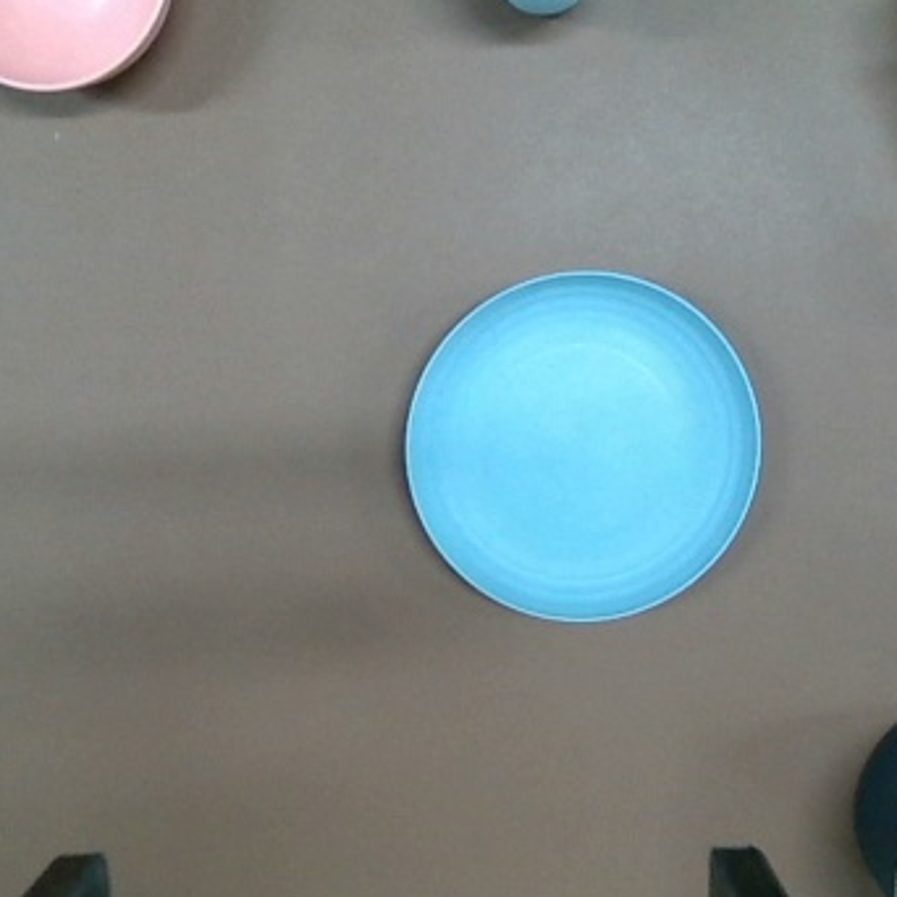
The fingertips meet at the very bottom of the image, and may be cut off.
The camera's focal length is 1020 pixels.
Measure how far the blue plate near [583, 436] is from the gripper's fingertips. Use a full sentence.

The Euclidean distance from the gripper fingertips to the blue plate near [583, 436] is 0.436 metres.

